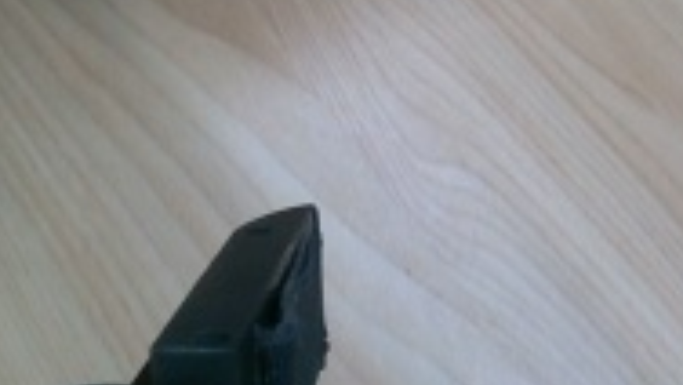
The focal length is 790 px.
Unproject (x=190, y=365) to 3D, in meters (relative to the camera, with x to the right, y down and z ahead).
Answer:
(-0.013, 0.015, 0.071)

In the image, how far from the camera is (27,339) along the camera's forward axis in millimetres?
197

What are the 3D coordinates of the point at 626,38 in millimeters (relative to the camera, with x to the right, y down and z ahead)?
(99, -54, 264)

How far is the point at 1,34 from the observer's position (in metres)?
0.235

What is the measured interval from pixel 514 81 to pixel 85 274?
0.138 metres

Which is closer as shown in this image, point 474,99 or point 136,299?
point 136,299

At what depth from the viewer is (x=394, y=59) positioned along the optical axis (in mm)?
247

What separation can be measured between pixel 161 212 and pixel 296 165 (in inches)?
1.50

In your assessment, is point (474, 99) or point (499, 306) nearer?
point (499, 306)

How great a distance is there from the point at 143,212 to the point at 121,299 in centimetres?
2.4

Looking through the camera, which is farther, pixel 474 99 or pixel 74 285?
pixel 474 99

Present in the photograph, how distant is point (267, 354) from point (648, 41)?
23.2 centimetres

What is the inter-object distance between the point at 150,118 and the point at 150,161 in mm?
14

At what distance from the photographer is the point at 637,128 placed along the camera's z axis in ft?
0.808

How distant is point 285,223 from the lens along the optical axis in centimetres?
9.8

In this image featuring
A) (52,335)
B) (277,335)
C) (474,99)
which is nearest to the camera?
(277,335)

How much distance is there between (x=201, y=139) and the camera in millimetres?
227

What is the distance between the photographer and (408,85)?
0.244 m

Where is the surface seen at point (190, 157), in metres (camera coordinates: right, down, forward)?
(-0.040, -0.009, 0.224)

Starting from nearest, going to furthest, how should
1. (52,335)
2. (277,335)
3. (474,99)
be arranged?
(277,335) < (52,335) < (474,99)

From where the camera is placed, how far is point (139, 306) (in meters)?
0.203

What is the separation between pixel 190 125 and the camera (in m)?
0.228

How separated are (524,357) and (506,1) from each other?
4.87 inches
